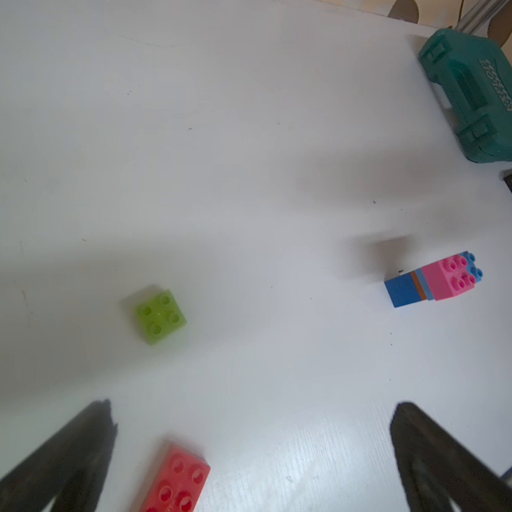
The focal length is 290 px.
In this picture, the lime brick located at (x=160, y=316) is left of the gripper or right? left
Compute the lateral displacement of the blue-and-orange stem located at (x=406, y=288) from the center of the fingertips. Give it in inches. 6.7 to the right
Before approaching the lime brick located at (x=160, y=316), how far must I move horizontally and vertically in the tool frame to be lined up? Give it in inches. 2.9 to the left, 2.3 down
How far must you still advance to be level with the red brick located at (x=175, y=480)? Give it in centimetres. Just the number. 5.0
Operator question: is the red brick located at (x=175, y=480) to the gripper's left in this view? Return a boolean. True
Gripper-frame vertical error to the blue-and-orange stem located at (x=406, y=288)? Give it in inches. 3.4 down
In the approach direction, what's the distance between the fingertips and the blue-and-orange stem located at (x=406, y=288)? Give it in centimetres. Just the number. 20.3
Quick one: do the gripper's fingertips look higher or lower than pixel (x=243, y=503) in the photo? Higher
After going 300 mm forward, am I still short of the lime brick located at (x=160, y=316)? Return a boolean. False
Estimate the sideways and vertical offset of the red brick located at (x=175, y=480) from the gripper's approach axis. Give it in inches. 2.2 to the left, 5.4 down
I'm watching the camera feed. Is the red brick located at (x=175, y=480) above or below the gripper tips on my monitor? Below
